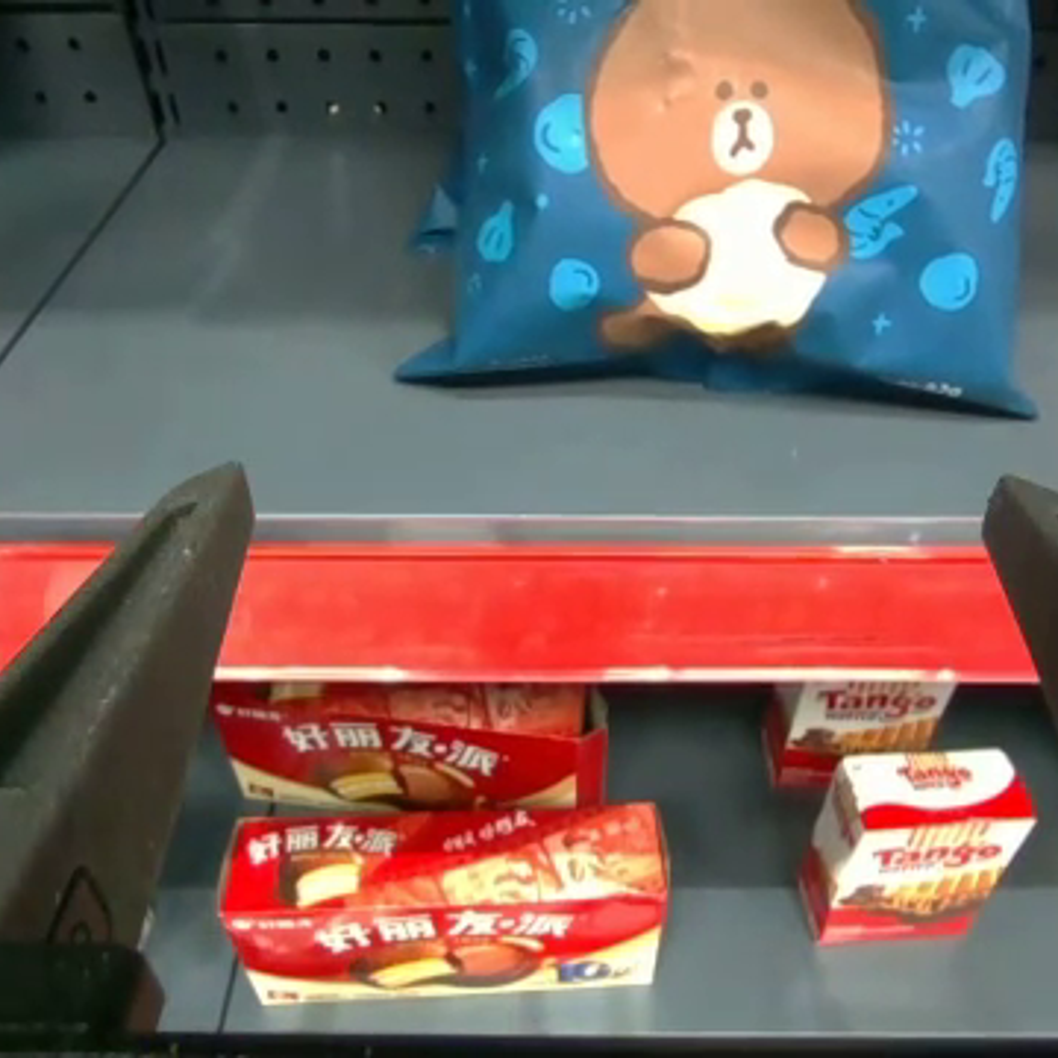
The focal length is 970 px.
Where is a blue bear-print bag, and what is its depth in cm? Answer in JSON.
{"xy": [733, 180], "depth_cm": 27.1}
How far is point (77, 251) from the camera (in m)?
0.401
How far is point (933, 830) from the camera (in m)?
0.508
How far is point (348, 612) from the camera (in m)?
0.278
